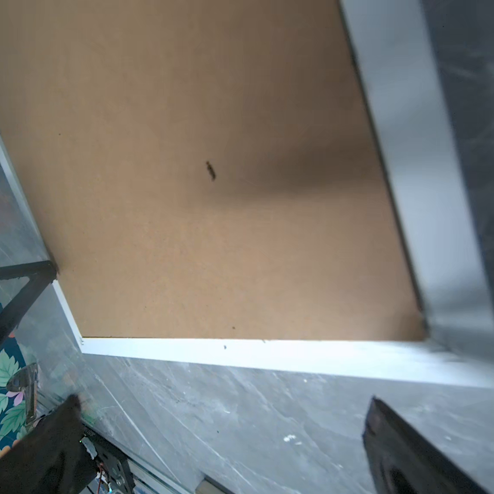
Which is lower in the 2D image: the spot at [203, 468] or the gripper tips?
the spot at [203, 468]
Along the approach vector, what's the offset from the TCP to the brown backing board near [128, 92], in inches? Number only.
4.7
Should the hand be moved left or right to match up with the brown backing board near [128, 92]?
left
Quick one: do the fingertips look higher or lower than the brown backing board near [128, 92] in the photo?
lower
